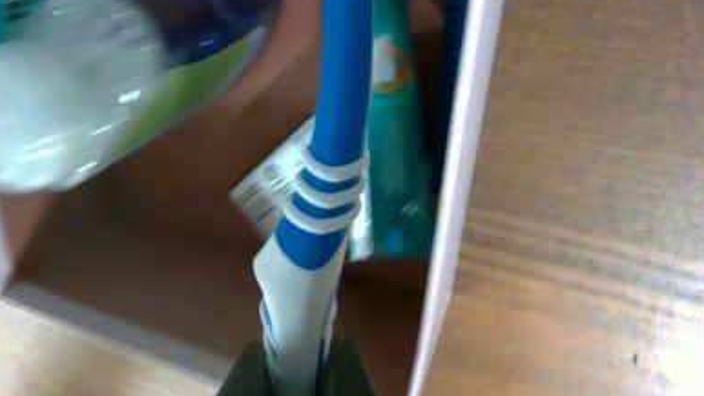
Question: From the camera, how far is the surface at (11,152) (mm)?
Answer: 150 millimetres

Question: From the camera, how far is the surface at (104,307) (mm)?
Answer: 254 millimetres

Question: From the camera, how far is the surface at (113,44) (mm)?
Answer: 160 millimetres

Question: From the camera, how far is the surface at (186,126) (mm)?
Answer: 288 millimetres

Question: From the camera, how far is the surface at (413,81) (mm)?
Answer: 214 millimetres

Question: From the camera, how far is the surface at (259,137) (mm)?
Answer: 278 millimetres

